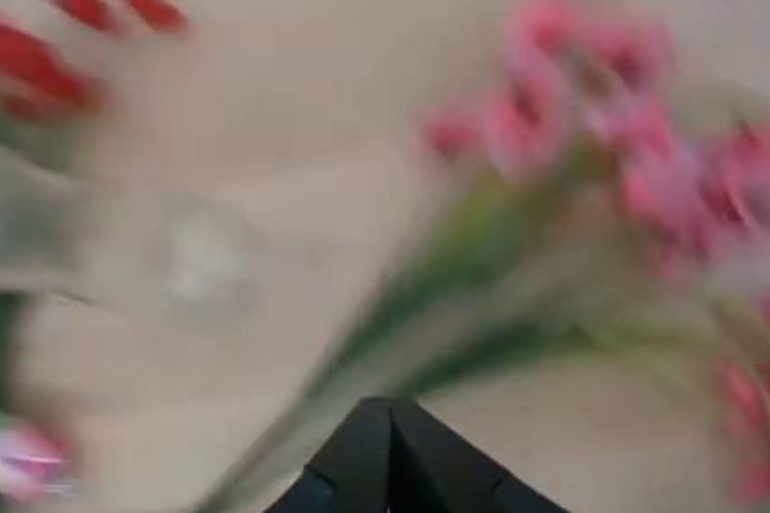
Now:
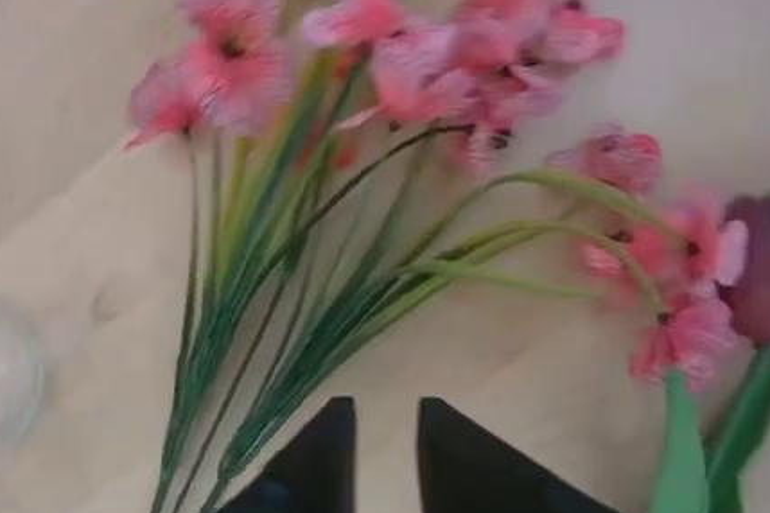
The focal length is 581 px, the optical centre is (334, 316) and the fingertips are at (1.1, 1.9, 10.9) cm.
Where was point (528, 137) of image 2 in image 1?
[723, 267]
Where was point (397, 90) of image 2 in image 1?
[642, 184]
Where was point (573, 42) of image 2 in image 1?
out of view
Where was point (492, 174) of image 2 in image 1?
[680, 285]
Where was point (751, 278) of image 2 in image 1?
out of view
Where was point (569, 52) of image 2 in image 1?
out of view
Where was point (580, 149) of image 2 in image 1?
[763, 294]
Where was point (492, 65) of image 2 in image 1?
[719, 197]
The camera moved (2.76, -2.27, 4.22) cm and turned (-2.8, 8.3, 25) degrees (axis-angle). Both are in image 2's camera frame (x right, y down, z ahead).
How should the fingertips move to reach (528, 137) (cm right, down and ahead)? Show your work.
Same point in image 1: (723, 267)
Lens distortion: small, but the shift is too small to rely on once the turn is undone
Depth by eye ≈ 18.8 cm
Right of the camera = (x - centre x) · depth / focal length = (528 - 334) · 18.8 / 581 = 6.3 cm
Down from the camera = (y - centre y) · depth / focal length = (137 - 316) · 18.8 / 581 = -5.8 cm
Offset = (right, down, depth) - fingertips = (6.3, -5.8, 18.8) - (1.1, 1.9, 10.9) = (5.2, -7.7, 7.9) cm
Between the fingers? no
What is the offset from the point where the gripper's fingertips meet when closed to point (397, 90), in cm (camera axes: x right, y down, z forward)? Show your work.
Same point in image 1: (642, 184)
Lens distortion: small
Without the rotation = (642, 184) rotated by (2.8, -8.3, -25) degrees = (463, 66)
Parallax in x = 463 - 397 = 66 px
Pixels from centre = 463 - 334 = 129 px
Depth = (focal length · move right - pixels from centre · move ahead) / parallax = (581 · 2.76 - 129 · 4.22) / 66 = (1603.56 - 544.38) / 66 = 1059.18 / 66 = 16.0 cm
Right of the camera = (x - centre x) · depth / focal length = (397 - 334) · 16.0 / 581 = 1.7 cm
Down from the camera = (y - centre y) · depth / focal length = (90 - 316) · 16.0 / 581 = -6.2 cm
Offset = (right, down, depth) - fingertips = (1.7, -6.2, 16.0) - (1.1, 1.9, 10.9) = (0.6, -8.1, 5.1) cm
Between the fingers? no
